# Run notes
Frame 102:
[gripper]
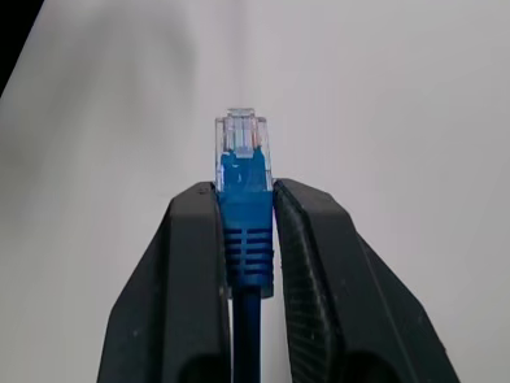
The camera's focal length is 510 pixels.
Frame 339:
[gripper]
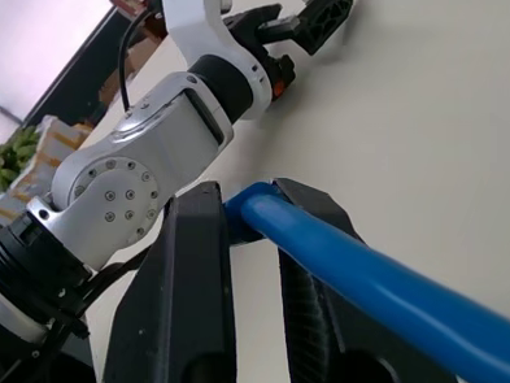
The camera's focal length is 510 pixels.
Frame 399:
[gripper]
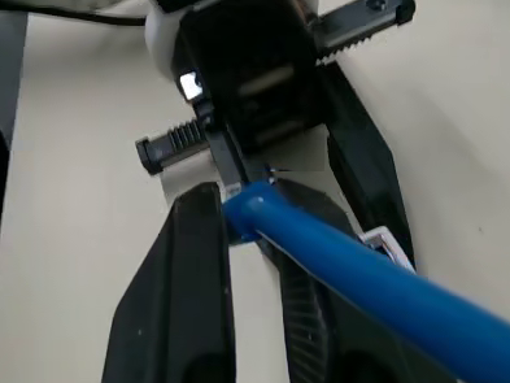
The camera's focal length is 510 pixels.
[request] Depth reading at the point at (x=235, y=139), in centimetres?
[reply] roughly 16.3 cm
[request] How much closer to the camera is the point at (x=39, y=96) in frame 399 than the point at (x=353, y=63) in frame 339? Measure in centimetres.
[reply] 6.0 cm
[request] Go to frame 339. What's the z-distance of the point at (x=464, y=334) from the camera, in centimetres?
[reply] roughly 5.6 cm
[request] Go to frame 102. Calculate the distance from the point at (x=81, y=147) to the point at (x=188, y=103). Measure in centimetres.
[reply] roughly 5.0 cm
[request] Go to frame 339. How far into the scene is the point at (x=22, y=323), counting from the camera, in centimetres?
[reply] roughly 26.9 cm
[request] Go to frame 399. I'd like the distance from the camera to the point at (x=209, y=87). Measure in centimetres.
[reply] roughly 15.1 cm
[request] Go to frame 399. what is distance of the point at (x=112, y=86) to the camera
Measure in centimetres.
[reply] roughly 26.5 cm
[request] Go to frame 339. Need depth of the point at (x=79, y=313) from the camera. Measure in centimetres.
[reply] roughly 29.8 cm
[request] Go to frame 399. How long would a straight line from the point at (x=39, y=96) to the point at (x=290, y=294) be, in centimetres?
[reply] roughly 24.1 cm
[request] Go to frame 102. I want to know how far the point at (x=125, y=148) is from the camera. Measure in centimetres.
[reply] roughly 20.8 cm
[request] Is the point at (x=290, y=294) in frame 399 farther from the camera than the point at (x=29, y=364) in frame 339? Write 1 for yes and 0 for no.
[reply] 0
